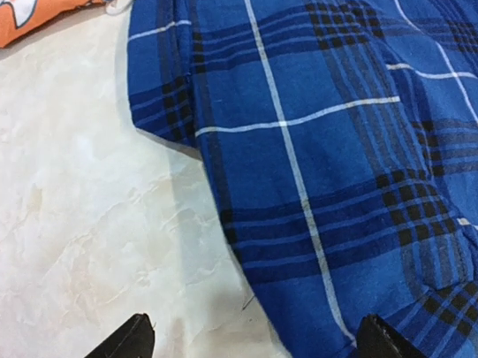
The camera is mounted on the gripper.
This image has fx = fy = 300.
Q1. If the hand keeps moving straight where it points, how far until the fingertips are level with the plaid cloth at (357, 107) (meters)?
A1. That'd be 0.10m.

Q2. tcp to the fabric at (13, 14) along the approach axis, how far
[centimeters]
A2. Close to 15cm.

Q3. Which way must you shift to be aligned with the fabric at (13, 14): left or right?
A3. Left, judging by the image.

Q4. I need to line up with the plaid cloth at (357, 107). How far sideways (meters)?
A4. About 0.06m right, I think.

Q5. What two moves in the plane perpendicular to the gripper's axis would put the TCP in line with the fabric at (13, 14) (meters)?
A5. Shift 0.20m left and 0.14m up.

